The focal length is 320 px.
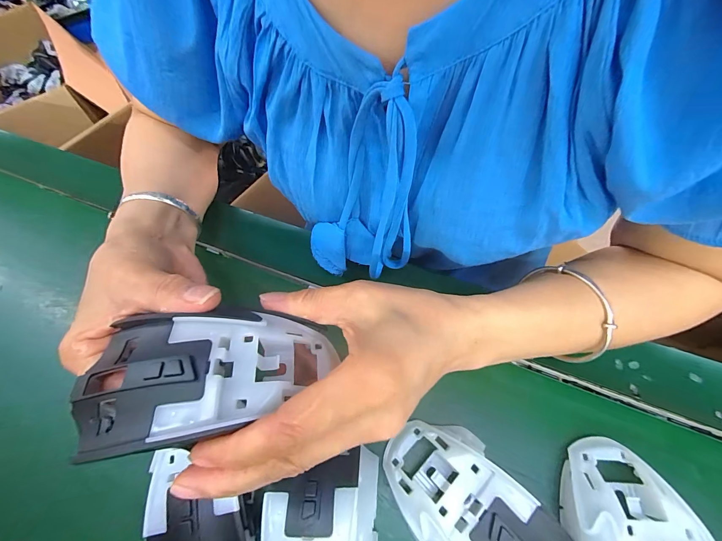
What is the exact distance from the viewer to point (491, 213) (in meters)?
0.181

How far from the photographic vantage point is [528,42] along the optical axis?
0.128 meters

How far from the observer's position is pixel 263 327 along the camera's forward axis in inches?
6.06

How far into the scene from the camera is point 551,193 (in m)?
0.160

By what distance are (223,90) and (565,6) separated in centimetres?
18.9

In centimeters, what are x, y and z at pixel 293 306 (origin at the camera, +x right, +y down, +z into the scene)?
(-3.6, 1.9, 17.0)

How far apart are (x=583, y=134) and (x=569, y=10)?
0.153 feet

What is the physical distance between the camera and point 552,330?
19.0cm

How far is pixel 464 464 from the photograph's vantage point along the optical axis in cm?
18.2

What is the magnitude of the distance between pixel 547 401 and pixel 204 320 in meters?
0.237

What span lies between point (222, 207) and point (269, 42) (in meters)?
0.179

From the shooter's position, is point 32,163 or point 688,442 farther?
point 32,163

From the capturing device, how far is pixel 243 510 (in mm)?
175

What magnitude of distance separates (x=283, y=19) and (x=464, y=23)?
9.1cm

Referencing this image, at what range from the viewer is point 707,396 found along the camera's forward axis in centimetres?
21.7

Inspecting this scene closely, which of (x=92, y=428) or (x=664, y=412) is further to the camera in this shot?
(x=664, y=412)

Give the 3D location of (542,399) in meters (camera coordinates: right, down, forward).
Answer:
(0.134, 0.095, 0.233)

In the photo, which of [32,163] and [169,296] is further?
[32,163]

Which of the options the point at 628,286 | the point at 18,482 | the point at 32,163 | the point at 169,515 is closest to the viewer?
the point at 169,515

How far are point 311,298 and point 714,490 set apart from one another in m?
0.272

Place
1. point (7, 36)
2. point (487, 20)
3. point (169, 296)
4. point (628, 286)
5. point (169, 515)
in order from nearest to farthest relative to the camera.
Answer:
1. point (487, 20)
2. point (169, 296)
3. point (169, 515)
4. point (628, 286)
5. point (7, 36)

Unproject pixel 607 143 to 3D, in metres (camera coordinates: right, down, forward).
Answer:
(0.104, -0.054, 0.134)

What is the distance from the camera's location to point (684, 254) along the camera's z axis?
203 millimetres
